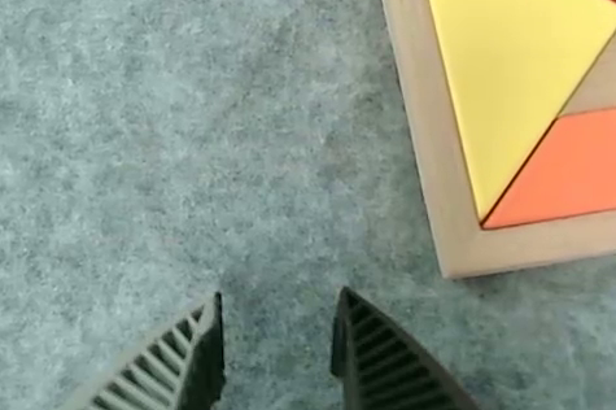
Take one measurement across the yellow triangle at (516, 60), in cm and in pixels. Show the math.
Physical span ~ 4.1 cm
Endpoints: (448, 76), (607, 40)
Span in pixels = sqrt((607 - 448)**2 + (76 - 40)**2) = 163 px
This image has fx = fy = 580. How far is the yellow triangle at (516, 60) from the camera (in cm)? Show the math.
Distance = focal length * physical span / span in pixels = 580 * 4.1 / 163 = 14.6 cm
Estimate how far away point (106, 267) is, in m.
0.161
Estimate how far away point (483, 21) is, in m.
0.155
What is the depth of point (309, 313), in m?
0.154
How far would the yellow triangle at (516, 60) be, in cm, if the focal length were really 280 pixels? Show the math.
Distance = focal length * physical span / span in pixels = 280 * 4.1 / 163 = 7.0 cm
